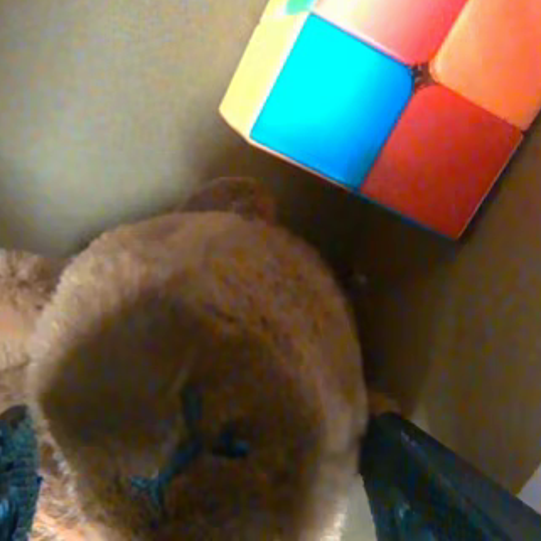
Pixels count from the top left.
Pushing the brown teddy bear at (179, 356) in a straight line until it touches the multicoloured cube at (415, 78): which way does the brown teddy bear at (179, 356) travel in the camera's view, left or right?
right
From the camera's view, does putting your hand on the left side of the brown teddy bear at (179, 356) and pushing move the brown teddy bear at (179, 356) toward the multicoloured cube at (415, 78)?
yes
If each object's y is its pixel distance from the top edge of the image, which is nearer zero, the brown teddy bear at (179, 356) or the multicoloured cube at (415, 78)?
the multicoloured cube
